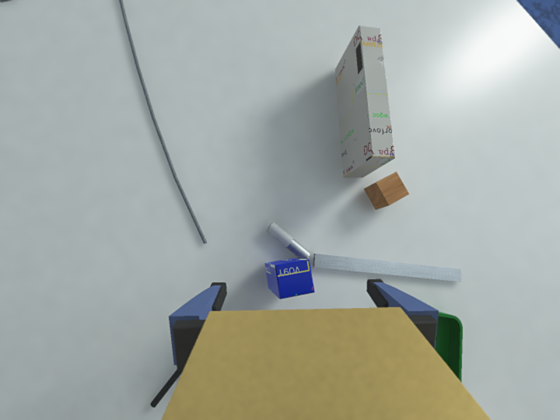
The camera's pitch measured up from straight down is 14 deg.
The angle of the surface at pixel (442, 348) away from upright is 90 deg.
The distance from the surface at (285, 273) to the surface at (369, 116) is 0.142 m.
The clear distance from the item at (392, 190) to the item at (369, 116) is 0.010 m.
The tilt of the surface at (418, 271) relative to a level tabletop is 0 deg.
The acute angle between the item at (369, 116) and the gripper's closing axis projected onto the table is 89 deg.
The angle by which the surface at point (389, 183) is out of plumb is 90 deg.
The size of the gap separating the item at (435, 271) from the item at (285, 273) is 0.019 m.
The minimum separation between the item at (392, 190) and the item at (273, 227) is 0.082 m.
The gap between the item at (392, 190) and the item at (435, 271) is 0.049 m.
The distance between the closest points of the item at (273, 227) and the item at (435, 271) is 0.005 m.
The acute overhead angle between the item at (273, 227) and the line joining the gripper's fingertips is 40 deg.
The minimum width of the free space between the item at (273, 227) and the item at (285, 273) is 0.004 m.
